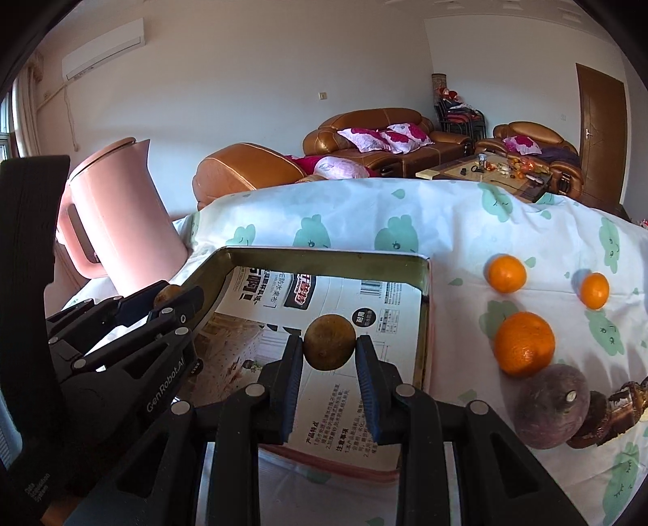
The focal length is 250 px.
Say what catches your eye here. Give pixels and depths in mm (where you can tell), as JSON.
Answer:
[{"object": "dark purple round fruit", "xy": [553, 411]}, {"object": "tin", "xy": [324, 255], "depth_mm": 204}]

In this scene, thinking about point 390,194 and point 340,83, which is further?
point 340,83

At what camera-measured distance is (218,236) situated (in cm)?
31.2

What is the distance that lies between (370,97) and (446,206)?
10.649 ft

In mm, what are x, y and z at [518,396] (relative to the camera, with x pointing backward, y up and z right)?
(-112, -77, 125)

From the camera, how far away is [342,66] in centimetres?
213.0

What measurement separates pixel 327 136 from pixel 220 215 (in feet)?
7.466

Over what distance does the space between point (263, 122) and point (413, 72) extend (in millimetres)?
2666

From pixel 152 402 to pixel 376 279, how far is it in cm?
18.0

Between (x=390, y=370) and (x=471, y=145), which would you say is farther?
(x=471, y=145)

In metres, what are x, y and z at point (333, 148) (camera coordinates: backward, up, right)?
(-2.162, 1.251, 0.069)

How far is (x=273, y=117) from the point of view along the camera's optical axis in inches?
80.19

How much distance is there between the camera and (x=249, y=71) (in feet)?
5.412

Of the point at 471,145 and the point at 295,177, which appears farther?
the point at 471,145

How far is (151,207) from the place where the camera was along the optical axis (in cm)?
27.2

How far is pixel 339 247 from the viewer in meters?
0.258

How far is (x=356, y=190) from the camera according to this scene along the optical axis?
262 millimetres

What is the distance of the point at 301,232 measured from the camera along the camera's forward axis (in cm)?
27.3
